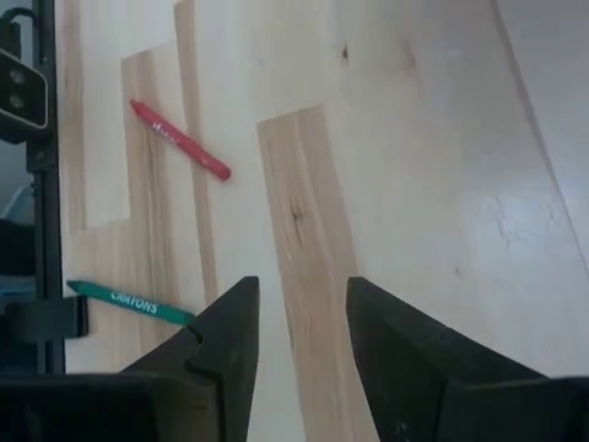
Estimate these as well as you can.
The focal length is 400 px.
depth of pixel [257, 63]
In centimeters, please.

23.5 cm.

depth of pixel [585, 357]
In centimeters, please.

17.1 cm.

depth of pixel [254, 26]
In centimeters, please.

24.0 cm.

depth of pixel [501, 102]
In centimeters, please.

19.8 cm.

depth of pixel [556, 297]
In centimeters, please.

17.8 cm.

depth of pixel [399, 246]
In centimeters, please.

19.7 cm.

